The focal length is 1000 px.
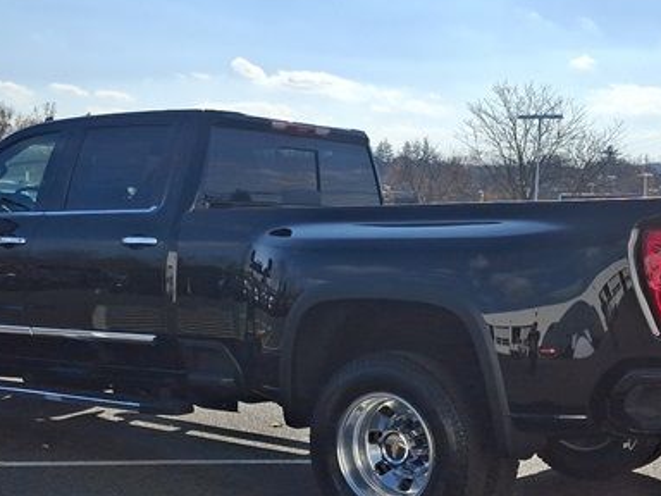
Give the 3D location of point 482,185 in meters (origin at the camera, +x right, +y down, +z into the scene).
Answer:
(6.97, -2.86, 46.29)

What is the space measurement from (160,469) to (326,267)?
202cm

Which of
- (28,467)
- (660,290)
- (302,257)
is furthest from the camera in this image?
(28,467)

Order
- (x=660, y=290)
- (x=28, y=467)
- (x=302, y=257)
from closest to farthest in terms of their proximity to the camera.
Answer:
(x=660, y=290)
(x=302, y=257)
(x=28, y=467)

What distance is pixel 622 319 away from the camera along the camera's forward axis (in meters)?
4.00

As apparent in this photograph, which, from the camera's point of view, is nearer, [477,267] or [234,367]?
[477,267]

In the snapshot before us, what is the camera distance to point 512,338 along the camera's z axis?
4217 mm

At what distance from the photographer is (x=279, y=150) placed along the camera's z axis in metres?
6.20

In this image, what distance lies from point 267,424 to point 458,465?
3.28 meters

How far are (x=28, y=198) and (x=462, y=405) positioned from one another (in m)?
3.21

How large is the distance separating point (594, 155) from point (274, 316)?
40557 mm

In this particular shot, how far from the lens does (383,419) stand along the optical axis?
4.72 m

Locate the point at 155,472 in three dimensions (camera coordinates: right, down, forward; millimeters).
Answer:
(-1040, 1336, 5898)

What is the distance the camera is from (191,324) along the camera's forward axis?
532 cm

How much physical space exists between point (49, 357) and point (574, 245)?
3369mm

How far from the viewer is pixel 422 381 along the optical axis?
4.46 metres

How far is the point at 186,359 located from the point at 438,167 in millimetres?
42617

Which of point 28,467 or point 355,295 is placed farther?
point 28,467

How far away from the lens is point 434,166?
155ft

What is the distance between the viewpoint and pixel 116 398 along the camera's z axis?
561 cm

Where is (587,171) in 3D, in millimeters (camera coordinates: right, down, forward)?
(10886, -3224, 42855)

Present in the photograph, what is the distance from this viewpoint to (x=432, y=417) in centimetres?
440

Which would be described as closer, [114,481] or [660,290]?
[660,290]
